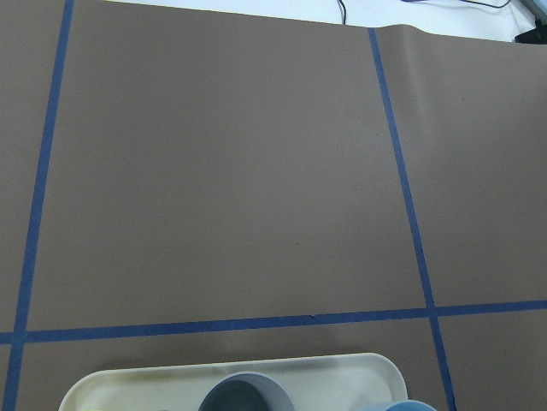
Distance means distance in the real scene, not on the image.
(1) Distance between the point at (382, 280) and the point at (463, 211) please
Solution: approximately 5.8 inches
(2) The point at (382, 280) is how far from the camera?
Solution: approximately 17.0 inches
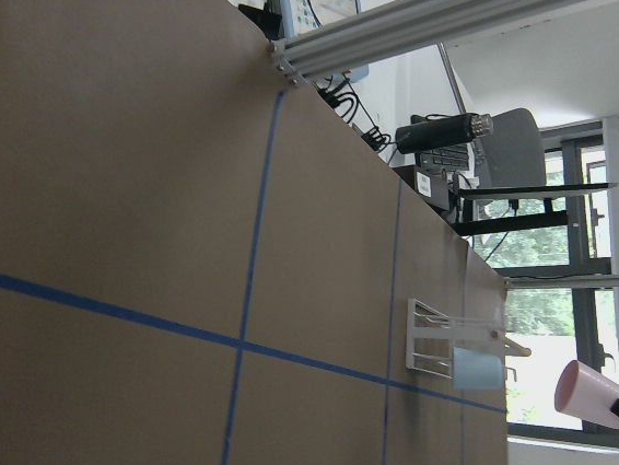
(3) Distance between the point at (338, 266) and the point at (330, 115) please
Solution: approximately 9.6 inches
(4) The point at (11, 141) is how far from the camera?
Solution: approximately 15.9 inches
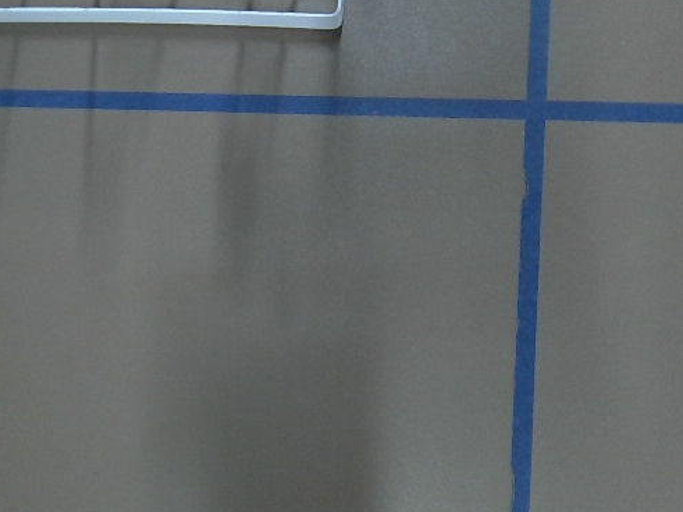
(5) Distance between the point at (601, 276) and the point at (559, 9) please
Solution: approximately 5.4 inches
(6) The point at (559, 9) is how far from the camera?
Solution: approximately 13.2 inches
